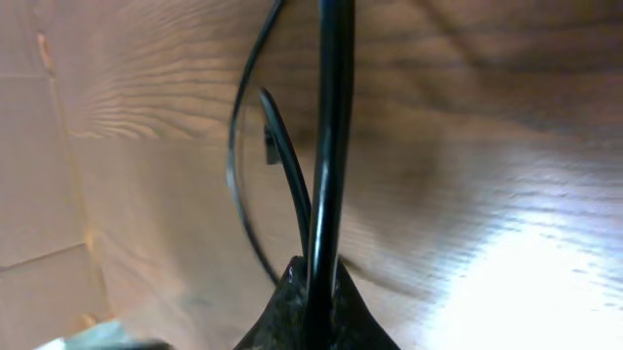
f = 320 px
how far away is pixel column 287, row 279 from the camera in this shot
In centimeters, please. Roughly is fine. The camera is 8 cm from pixel column 287, row 279.
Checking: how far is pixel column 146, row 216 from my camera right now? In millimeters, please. It's about 435 mm away.
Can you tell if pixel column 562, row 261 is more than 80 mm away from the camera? yes
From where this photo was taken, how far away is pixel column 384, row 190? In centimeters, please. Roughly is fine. 16 cm or so.
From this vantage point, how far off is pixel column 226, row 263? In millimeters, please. The depth is 298 mm.
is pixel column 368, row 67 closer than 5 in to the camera no
